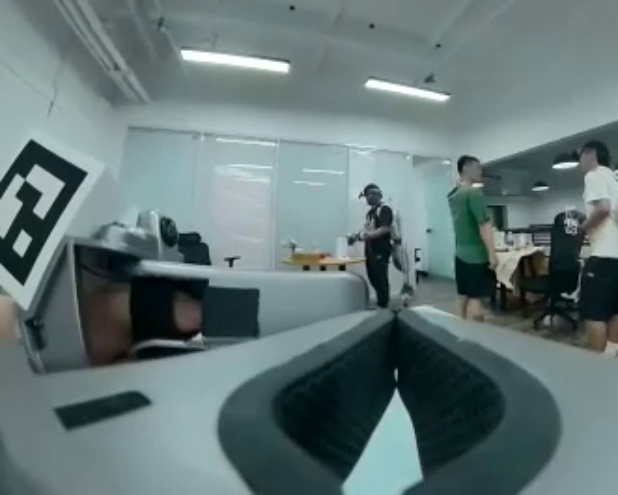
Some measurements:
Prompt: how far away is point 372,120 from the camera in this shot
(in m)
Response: It's roughly 4.2 m from the lens.

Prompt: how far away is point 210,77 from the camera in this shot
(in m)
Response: It's roughly 3.8 m from the lens.

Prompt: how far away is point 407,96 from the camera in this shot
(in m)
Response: It's roughly 4.2 m from the lens.

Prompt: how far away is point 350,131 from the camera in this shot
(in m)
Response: It's roughly 4.2 m from the lens.

